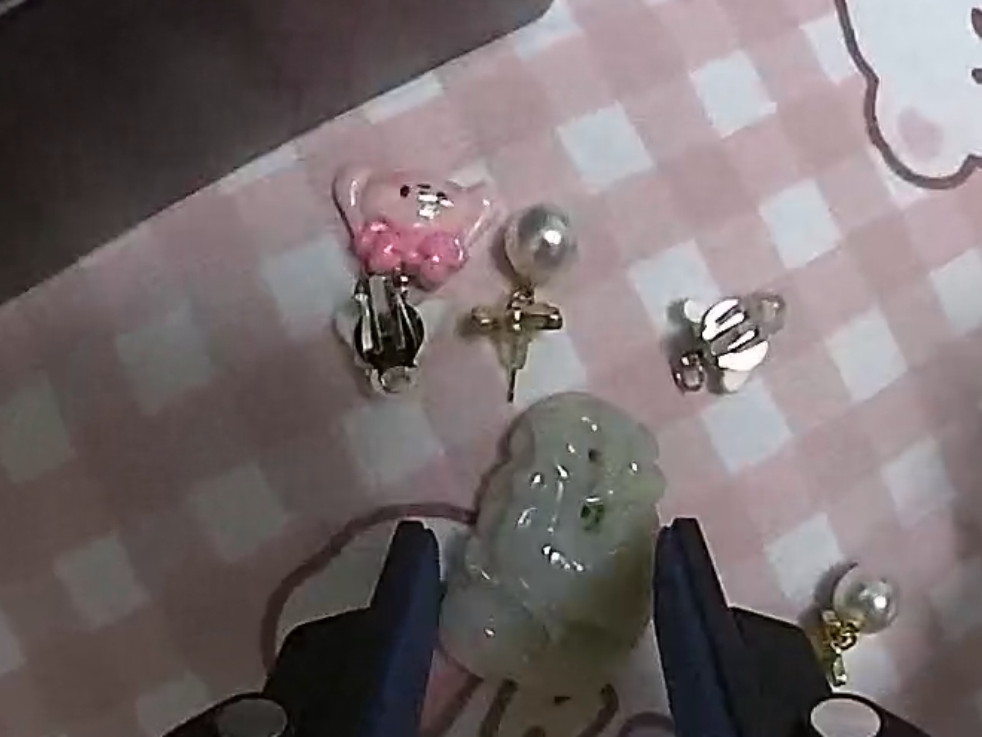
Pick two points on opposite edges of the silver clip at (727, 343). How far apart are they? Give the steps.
Actual span ≈ 1.4 cm
Edge pixels: (723, 394), (731, 297)
Apparent span = √((731 - 723)² + (394 - 297)²) = 97 px
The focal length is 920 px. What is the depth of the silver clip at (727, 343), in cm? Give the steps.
Distance = focal length · actual span / apparent span = 920 · 1.4 / 97 = 13.3 cm
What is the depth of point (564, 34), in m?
0.138
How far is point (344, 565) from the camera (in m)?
0.125
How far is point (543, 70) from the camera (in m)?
0.137
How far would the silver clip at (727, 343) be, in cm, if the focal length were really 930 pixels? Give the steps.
Distance = focal length · actual span / apparent span = 930 · 1.4 / 97 = 13.4 cm
